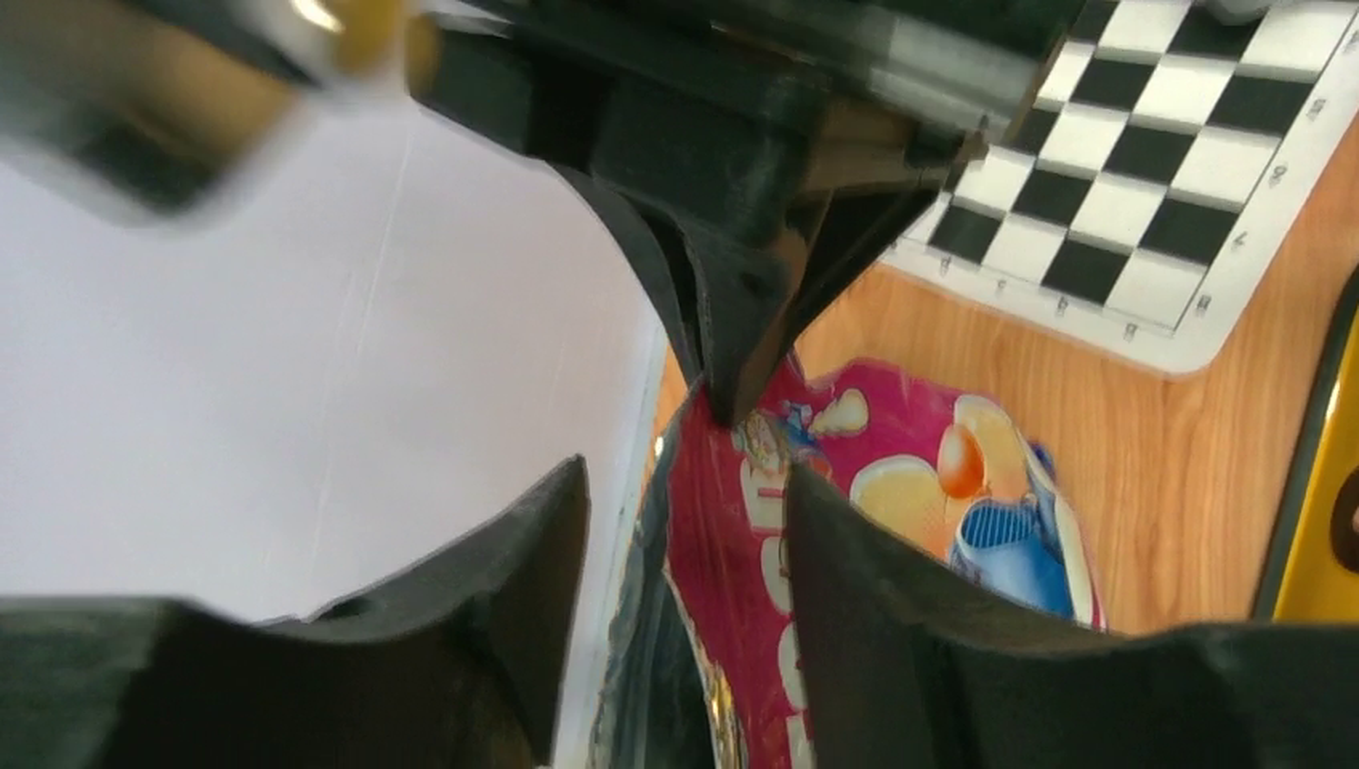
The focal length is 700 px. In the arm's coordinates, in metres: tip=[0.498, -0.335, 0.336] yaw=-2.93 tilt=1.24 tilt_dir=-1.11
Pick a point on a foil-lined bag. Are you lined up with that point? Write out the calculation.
Foil-lined bag: pixel (917, 447)
Where the gripper would land if lowered vertically: (759, 488)
Gap right in the image ~ 0.016 m
Gap up in the image ~ 0.021 m
Image right, in the arm's axes = (cos(yaw), sin(yaw)) = (cos(-2.93), sin(-2.93)) = (-0.978, -0.210)
Image up, in the arm's axes = (-sin(yaw), cos(yaw)) = (0.210, -0.978)
Move = gap right * image right + gap up * image up = 0.016 * (-0.978, -0.210) + 0.021 * (0.210, -0.978) = (-0.011, -0.024) m
Target = tip + move = (0.498, -0.335) + (-0.011, -0.024) = (0.487, -0.359) m
Length of the move = sqrt((-0.011)**2 + (-0.024)**2) = 0.026 m
Lined up (within 0.02 m)? 0.026 >= 0.02, so no
